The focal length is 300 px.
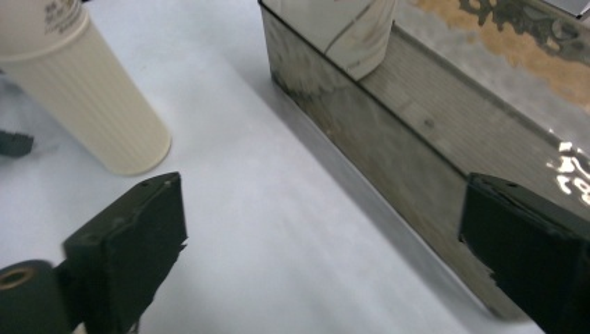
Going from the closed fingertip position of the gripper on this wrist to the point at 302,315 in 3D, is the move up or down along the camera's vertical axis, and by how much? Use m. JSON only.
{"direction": "down", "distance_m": 0.083}

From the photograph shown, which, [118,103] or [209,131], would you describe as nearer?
[118,103]

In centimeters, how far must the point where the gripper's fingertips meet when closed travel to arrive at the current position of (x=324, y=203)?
10.8

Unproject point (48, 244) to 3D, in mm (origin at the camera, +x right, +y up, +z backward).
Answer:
(-173, -55, -210)

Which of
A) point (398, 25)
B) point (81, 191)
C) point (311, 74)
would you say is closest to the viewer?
point (311, 74)

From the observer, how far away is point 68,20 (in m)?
0.14

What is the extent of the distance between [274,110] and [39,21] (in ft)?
0.54

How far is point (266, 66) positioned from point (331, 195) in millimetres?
149

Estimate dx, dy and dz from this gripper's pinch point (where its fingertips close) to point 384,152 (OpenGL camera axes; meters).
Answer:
(0.045, 0.015, -0.069)

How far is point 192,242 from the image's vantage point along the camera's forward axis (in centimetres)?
20.7

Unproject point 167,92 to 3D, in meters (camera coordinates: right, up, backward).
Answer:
(-0.118, 0.069, -0.280)

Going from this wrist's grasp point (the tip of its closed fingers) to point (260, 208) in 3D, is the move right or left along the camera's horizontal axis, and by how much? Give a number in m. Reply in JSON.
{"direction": "left", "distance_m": 0.033}

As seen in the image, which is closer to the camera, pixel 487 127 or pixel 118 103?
pixel 118 103

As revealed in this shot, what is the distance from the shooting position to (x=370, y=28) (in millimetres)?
226

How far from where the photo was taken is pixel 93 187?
233 mm

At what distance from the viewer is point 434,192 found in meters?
0.16

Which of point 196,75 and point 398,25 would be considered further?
point 398,25

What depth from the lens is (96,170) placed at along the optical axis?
9.47 inches

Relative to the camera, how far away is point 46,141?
257 millimetres

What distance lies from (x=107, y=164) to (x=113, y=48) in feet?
0.53

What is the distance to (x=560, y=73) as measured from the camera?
216 millimetres

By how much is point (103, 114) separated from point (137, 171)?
2.47 inches

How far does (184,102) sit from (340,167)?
15.2cm

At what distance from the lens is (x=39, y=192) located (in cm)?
23.2

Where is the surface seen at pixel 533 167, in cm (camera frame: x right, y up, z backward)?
(18.0, -0.1, -22.6)

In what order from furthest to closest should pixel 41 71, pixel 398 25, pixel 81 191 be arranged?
pixel 398 25 → pixel 81 191 → pixel 41 71

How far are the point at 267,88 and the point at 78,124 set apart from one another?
0.15m
